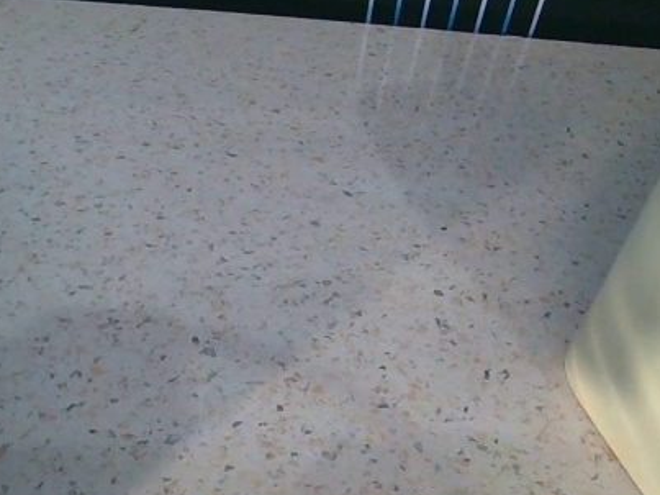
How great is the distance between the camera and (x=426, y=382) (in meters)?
0.215

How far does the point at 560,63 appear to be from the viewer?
0.419 meters

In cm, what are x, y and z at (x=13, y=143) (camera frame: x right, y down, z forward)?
(-14.5, -4.8, 28.9)

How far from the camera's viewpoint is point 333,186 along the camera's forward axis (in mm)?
293

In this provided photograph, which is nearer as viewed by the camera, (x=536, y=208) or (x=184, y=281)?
(x=184, y=281)

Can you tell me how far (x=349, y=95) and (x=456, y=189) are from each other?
0.296 ft

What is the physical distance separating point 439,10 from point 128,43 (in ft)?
0.680

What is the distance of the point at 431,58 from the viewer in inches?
15.91

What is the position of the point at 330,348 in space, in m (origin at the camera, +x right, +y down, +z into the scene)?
(0.000, 0.035, 0.220)

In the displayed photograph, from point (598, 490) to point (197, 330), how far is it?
13.7 cm

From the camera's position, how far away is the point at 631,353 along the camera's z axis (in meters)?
0.197

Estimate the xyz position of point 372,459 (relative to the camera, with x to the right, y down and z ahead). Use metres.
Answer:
(0.013, 0.064, 0.190)

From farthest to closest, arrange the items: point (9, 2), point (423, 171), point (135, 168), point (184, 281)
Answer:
1. point (9, 2)
2. point (423, 171)
3. point (135, 168)
4. point (184, 281)

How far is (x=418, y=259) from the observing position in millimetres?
262

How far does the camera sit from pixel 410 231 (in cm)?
27.4

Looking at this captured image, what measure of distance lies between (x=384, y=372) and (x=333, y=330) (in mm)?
24

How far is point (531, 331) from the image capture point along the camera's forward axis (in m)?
0.239

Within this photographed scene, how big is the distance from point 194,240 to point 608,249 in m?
0.174

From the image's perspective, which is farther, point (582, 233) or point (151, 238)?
point (582, 233)

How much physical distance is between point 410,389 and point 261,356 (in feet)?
0.167

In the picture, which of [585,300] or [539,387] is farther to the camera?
[585,300]

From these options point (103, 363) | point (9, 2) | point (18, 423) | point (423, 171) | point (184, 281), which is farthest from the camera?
point (9, 2)

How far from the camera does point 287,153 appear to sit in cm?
30.8
